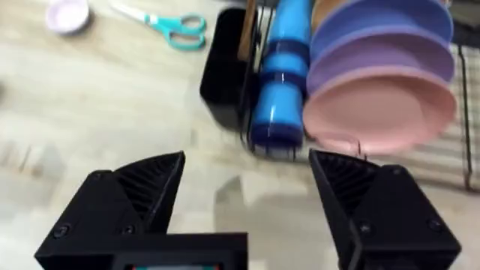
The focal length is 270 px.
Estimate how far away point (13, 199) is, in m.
0.422
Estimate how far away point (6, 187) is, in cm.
42.7
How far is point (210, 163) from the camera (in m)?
0.437
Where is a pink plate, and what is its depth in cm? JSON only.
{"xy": [382, 109], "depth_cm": 35.4}
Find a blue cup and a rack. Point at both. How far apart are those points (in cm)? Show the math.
Blue cup: pixel (290, 25), depth ≈ 40.9 cm
Rack: pixel (440, 162), depth ≈ 43.6 cm
Gap in the image plane ≈ 32.0 cm
Depth gap = 43.6 − 40.9 = 2.7 cm
Distance = √(gap in the image plane² + depth gap²) = √(32.0² + 2.7²) = 32.1 cm
